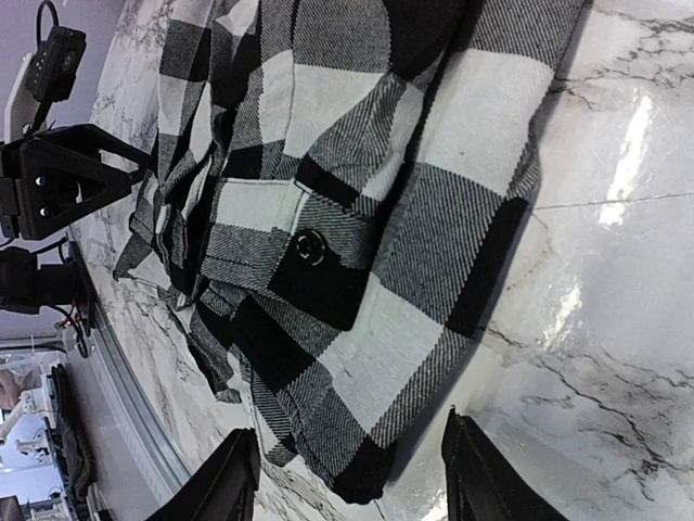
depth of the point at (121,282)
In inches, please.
approx. 13 inches

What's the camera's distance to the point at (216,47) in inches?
approx. 7 inches

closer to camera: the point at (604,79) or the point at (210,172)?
the point at (604,79)

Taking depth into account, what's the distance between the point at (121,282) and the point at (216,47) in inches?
approx. 10 inches

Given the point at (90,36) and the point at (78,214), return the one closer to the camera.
the point at (78,214)

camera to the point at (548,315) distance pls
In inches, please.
approx. 4 inches

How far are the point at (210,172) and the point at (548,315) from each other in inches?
approx. 6 inches

